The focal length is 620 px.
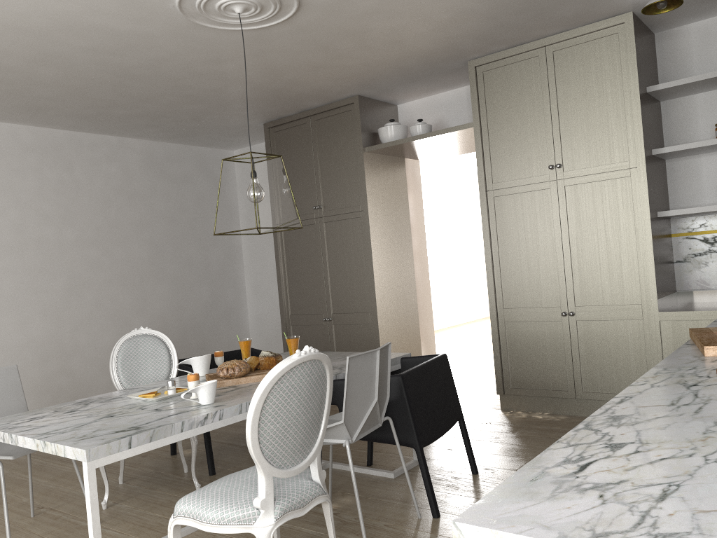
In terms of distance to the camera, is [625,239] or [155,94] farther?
[155,94]

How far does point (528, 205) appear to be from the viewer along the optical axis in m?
4.02

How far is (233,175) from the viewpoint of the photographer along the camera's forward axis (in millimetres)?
6437

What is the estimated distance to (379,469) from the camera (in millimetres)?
3140

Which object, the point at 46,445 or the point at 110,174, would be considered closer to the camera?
the point at 46,445

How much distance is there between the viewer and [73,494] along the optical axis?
3251 mm

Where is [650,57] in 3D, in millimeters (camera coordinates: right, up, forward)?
(1805, 1304, 3834)

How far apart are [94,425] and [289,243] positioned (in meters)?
3.27

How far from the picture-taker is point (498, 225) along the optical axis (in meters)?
4.15

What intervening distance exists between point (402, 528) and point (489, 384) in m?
2.78

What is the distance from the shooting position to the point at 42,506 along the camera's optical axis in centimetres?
311

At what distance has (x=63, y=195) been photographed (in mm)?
5005

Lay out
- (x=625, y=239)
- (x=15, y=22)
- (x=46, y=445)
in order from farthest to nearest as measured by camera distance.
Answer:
(x=625, y=239) → (x=15, y=22) → (x=46, y=445)

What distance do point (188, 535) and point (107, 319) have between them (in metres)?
3.07

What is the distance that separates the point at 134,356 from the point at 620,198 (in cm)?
293

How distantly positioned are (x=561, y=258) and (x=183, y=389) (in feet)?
8.01

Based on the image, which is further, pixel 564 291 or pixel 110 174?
pixel 110 174

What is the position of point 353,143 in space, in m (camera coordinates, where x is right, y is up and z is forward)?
(-0.04, 0.98, 4.85)

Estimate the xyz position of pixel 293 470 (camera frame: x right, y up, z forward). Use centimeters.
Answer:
(-20, -62, 191)

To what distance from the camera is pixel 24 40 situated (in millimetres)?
3221

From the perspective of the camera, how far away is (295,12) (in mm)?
3160

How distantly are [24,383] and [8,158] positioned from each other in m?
1.70

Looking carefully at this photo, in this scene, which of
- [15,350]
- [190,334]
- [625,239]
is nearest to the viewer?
[625,239]
